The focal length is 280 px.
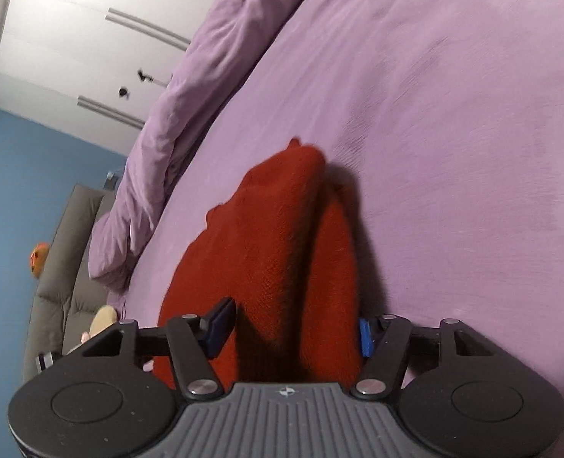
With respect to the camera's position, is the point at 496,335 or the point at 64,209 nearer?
the point at 496,335

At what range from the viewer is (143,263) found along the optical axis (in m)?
0.92

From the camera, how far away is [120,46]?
1.45 metres

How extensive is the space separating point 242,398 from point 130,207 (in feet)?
3.29

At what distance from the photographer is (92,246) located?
109.1cm

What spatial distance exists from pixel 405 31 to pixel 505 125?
0.409 ft

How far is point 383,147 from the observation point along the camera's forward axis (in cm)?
16.0

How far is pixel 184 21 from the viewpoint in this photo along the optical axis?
55.48 inches

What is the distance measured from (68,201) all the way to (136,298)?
1255 millimetres

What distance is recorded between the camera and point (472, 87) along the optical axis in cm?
11.1

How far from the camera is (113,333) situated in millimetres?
77

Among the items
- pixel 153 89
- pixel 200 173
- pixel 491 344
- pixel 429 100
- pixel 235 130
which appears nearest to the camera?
pixel 491 344

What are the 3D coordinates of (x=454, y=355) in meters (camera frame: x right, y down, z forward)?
(0.047, 0.034, 0.061)

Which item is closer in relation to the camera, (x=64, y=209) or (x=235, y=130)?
(x=235, y=130)

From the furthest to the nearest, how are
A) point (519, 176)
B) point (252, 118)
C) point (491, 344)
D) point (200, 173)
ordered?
1. point (200, 173)
2. point (252, 118)
3. point (519, 176)
4. point (491, 344)

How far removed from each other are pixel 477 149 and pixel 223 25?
0.62 metres

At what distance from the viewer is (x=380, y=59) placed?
181 millimetres

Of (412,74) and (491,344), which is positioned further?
(412,74)

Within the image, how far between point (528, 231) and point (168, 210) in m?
0.79

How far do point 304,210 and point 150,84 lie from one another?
2.16 m

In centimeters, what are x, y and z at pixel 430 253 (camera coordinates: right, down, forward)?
(6.7, 1.1, 11.6)

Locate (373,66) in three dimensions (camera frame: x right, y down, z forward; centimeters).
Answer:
(7.0, -12.7, 18.8)

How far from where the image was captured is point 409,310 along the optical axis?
11.6cm
